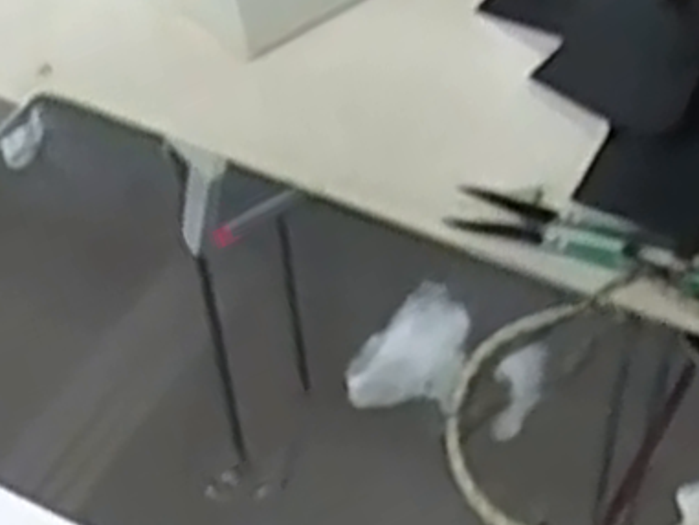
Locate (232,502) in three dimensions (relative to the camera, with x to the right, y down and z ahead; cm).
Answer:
(-3.6, 7.4, 43.5)

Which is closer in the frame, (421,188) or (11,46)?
(421,188)

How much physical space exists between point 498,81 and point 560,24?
0.040 metres

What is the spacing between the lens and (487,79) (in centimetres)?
57.9

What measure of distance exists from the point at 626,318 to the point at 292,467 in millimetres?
128

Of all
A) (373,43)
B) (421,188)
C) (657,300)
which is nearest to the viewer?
(657,300)

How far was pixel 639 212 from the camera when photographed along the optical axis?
0.541 metres

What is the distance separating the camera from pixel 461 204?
1.749 ft

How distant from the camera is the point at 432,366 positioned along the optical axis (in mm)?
461

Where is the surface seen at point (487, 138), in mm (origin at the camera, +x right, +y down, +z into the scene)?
(53, -48, 556)

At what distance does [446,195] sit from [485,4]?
0.111m

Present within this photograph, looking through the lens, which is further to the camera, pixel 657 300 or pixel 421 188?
pixel 421 188

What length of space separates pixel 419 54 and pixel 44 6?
16.3 cm

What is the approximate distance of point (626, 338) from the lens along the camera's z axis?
48.1cm

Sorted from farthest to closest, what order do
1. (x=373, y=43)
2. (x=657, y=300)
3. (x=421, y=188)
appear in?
(x=373, y=43)
(x=421, y=188)
(x=657, y=300)

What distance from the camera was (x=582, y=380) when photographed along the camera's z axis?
1.556ft

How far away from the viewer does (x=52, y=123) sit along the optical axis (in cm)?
55.2

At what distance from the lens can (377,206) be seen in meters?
0.540

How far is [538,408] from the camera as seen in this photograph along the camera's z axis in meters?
0.467

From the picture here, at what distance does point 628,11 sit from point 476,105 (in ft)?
0.249

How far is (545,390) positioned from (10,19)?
0.295m

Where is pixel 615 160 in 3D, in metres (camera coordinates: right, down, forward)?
(0.102, -0.039, 0.548)
